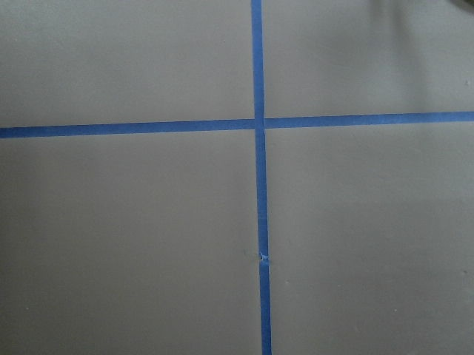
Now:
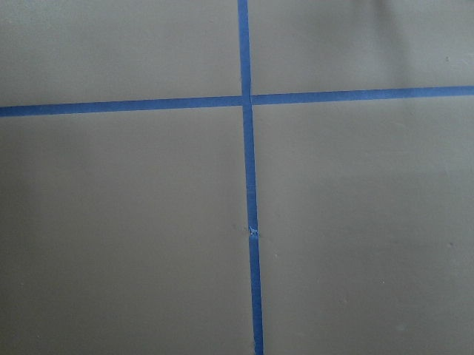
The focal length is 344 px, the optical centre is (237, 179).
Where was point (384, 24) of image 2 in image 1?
[403, 46]
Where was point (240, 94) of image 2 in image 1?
[252, 117]
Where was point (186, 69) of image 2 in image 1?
[197, 90]
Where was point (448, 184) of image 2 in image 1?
[464, 211]
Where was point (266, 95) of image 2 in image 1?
[280, 119]
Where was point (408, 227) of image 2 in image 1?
[422, 255]
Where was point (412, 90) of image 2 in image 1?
[429, 115]
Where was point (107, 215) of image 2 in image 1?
[115, 239]
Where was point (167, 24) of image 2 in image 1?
[178, 44]
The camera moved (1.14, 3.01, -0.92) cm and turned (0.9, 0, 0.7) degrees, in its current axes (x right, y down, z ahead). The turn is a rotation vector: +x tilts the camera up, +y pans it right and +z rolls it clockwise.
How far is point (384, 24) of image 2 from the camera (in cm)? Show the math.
Same point in image 1: (403, 46)
Lens distortion: small
Without the rotation = (403, 46) rotated by (-0.9, 0, -0.7) degrees = (400, 50)
Shift in y = 50 - 24 = 26 px
Pixels from centre = 50 - 179 = -129 px
Depth = (focal length * move down - pixels from centre * move ahead) / shift = (344 * 3.01 - (-129) * (-0.92)) / 26 = (1035.44 - 118.68) / 26 = 916.76 / 26 = 35.3 cm
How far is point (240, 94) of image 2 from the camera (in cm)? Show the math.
Same point in image 1: (252, 117)
Lens distortion: small
Without the rotation = (252, 117) rotated by (-0.9, 0, -0.7) degrees = (251, 122)
Shift in y = 122 - 94 = 28 px
Pixels from centre = 122 - 179 = -57 px
Depth = (focal length * move down - pixels from centre * move ahead) / shift = (344 * 3.01 - (-57) * (-0.92)) / 28 = (1035.44 - 52.44) / 28 = 983 / 28 = 35.1 cm
